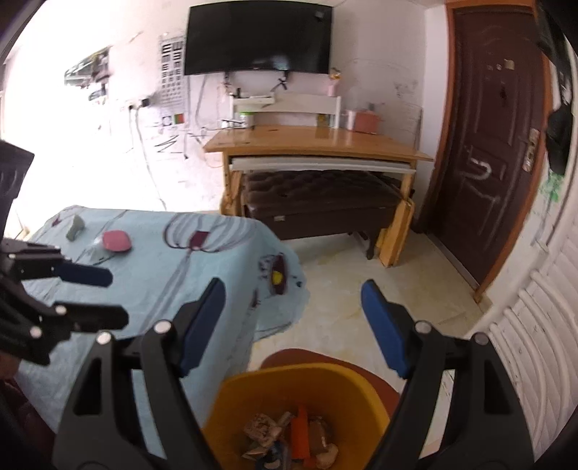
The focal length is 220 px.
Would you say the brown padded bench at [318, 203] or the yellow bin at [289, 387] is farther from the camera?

Checking the brown padded bench at [318, 203] against the yellow bin at [289, 387], the farther from the camera turns out to be the brown padded bench.

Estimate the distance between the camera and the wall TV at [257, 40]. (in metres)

The wall TV at [257, 40] is at a depth of 1.03 metres.

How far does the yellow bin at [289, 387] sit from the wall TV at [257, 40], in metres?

Measured in 3D, the distance from the wall TV at [257, 40] to the yellow bin at [289, 387] is 1.64 metres.

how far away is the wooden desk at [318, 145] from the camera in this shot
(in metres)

The wooden desk at [318, 145] lies at roughly 0.93 metres from the camera.

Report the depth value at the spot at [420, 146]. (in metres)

The camera sees the spot at [420, 146] at a depth of 1.60 metres.

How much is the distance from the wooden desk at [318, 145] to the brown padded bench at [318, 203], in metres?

The direct distance between the wooden desk at [318, 145] and the brown padded bench at [318, 203] works out to 0.27 metres.

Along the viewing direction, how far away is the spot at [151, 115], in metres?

The estimated depth of the spot at [151, 115] from the camera is 1.21 metres.

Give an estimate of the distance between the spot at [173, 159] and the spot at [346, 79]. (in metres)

A straight line from the spot at [173, 159] to the spot at [346, 79] would be 1.38 metres long.

